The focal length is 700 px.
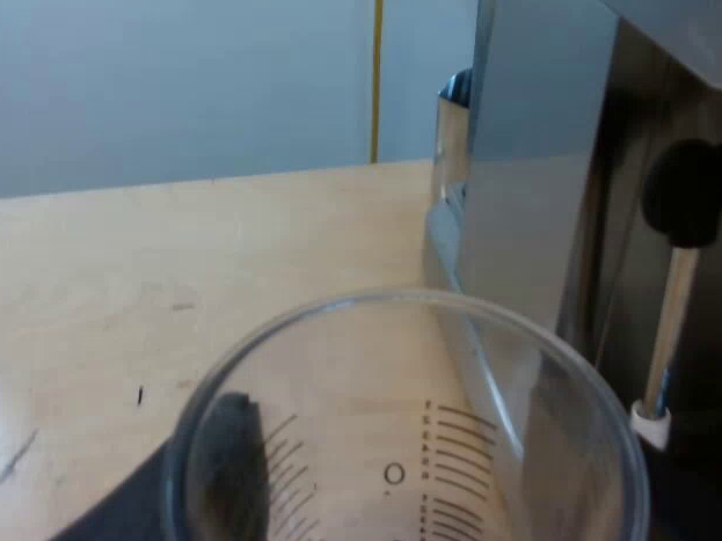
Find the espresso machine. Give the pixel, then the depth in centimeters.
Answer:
[526, 163], 25.9 centimeters

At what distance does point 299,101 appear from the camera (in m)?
1.00

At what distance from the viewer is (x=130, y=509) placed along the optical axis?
0.263 ft

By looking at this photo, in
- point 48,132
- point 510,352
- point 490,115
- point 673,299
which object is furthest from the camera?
point 48,132

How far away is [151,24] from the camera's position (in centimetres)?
90.3

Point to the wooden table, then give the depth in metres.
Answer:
(166, 279), 0.442 metres

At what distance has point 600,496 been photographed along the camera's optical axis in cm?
8.5

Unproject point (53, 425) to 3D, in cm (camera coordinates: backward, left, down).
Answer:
(-35.5, 15.3, 7.8)

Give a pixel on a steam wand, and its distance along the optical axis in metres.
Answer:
(675,314), 0.211 metres

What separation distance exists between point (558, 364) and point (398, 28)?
0.93 m

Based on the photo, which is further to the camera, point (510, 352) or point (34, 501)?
point (34, 501)

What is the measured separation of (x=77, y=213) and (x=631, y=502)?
483 mm

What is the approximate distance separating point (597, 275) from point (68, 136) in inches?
35.24

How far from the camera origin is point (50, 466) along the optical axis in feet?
1.10

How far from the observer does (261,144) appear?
103.2cm

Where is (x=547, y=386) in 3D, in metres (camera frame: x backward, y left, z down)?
(-0.096, -0.026, 0.016)

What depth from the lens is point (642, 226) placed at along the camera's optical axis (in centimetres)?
20.8

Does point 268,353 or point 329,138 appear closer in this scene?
point 268,353

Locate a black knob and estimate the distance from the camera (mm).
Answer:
[688, 192], 188 mm

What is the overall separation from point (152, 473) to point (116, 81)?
0.94 m

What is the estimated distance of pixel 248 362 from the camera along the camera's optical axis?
9.6 cm

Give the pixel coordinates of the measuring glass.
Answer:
(376, 430)
